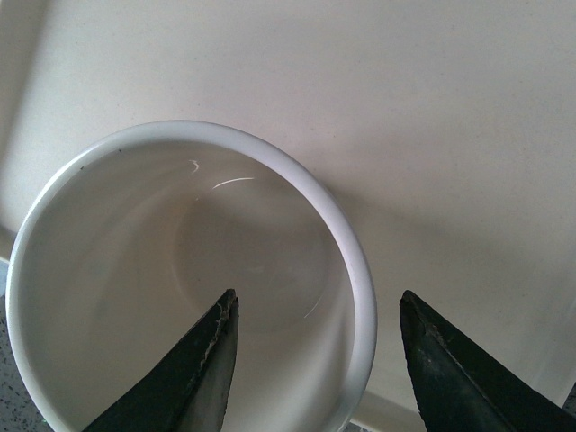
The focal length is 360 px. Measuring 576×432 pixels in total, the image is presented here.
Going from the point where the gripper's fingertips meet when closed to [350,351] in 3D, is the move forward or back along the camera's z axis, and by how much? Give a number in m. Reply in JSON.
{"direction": "back", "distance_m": 0.017}

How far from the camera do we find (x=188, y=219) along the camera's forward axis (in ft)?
0.555

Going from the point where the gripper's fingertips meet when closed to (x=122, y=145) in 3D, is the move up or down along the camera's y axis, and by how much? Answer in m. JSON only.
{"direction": "up", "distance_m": 0.040}

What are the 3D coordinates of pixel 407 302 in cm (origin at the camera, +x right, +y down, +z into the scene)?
(3.1, 2.1, 9.3)

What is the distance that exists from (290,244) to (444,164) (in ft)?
0.253

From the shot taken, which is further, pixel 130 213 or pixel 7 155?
pixel 7 155

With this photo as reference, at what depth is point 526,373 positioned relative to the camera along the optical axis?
159 millimetres

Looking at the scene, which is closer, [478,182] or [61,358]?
[61,358]

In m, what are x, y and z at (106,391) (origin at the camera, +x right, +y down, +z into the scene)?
(-0.054, 0.051, 0.106)

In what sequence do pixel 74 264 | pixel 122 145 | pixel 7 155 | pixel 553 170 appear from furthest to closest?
pixel 7 155 > pixel 553 170 > pixel 74 264 > pixel 122 145

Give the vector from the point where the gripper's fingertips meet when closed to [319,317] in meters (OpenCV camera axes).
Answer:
(0.006, 0.020, 0.058)

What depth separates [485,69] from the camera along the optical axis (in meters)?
0.153

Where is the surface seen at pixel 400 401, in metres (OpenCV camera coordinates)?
(0.052, 0.085, 0.165)

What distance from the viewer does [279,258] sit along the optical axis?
16.7 cm

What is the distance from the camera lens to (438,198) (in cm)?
15.8

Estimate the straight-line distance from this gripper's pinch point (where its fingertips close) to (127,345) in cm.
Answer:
6.9

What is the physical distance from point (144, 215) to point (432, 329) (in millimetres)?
104

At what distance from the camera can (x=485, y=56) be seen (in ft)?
0.500

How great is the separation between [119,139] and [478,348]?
0.091m

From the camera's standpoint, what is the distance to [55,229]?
93 millimetres

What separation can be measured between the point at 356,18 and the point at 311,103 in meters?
0.042

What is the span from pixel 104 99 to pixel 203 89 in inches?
1.96

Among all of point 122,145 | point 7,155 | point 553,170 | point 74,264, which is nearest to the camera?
point 122,145

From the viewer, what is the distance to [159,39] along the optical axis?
0.167 metres

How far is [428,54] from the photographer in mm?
155

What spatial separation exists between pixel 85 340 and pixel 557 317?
7.31 inches

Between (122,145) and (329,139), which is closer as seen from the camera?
(122,145)
